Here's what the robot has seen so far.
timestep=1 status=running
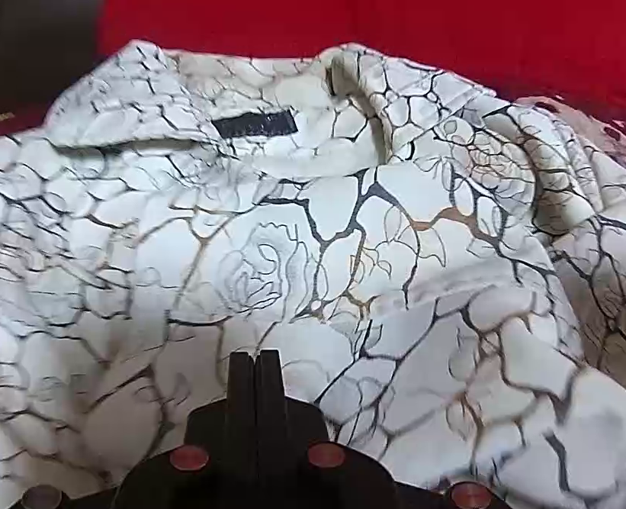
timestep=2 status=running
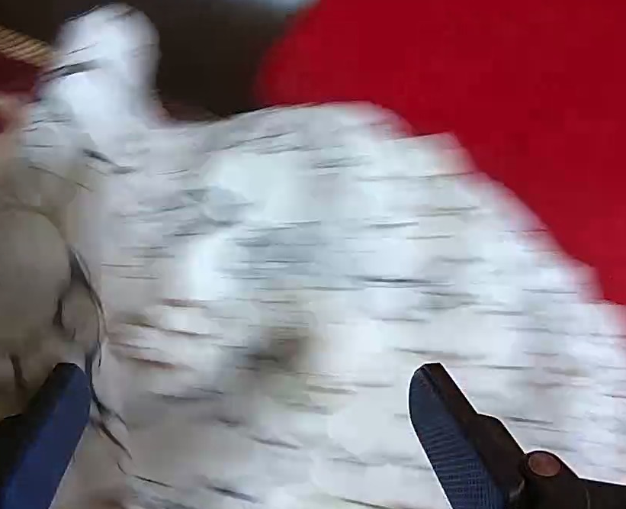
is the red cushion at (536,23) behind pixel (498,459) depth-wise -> yes
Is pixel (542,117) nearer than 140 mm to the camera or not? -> no
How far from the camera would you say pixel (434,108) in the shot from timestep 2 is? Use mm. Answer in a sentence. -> Pixel (434,108) in the shot from timestep 2 is at a depth of 334 mm.
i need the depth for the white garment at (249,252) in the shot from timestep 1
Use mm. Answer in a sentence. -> The range from the camera to the white garment at (249,252) in the shot from timestep 1 is 220 mm.
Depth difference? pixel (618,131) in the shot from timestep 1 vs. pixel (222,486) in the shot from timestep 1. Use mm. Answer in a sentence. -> Behind pixel (222,486) in the shot from timestep 1, at a greater camera distance, sits pixel (618,131) in the shot from timestep 1, by 347 mm.
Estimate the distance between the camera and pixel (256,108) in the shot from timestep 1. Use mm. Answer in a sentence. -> The depth of pixel (256,108) in the shot from timestep 1 is 328 mm.
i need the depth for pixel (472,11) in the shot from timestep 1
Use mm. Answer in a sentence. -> The camera's distance to pixel (472,11) in the shot from timestep 1 comes out to 442 mm.
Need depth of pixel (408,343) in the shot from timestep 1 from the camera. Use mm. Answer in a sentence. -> Pixel (408,343) in the shot from timestep 1 sits 161 mm from the camera.
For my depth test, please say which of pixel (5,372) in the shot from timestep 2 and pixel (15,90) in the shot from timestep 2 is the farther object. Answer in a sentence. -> Between pixel (5,372) in the shot from timestep 2 and pixel (15,90) in the shot from timestep 2, the object deeper in the scene is pixel (15,90) in the shot from timestep 2.
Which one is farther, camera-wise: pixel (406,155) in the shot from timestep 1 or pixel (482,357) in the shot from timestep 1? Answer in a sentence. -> Seen from the camera, of pixel (406,155) in the shot from timestep 1 and pixel (482,357) in the shot from timestep 1 the further one is pixel (406,155) in the shot from timestep 1.
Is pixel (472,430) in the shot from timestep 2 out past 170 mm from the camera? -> no
